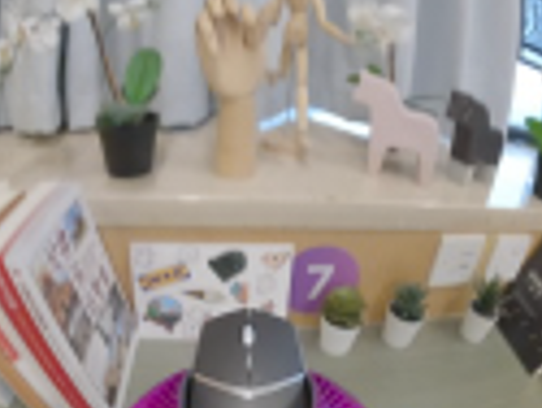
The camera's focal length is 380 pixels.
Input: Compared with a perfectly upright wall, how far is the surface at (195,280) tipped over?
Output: 10 deg
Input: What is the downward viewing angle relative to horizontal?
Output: 25 deg
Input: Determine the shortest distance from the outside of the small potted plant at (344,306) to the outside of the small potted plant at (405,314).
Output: 2 inches
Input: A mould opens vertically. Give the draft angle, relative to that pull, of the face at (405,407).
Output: 90 deg
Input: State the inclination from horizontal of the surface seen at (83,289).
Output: 77 deg
